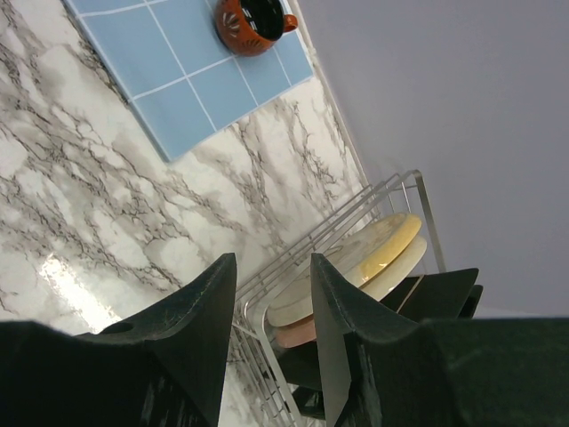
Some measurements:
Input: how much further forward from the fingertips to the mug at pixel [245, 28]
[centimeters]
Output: around 34.1 cm
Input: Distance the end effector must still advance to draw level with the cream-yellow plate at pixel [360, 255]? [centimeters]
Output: around 10.8 cm
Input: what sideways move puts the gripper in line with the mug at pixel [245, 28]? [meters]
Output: left: 0.039 m
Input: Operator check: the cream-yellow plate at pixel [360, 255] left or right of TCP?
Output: right
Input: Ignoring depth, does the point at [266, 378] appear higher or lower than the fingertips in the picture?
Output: lower
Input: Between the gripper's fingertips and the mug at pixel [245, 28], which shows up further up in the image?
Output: the mug at pixel [245, 28]
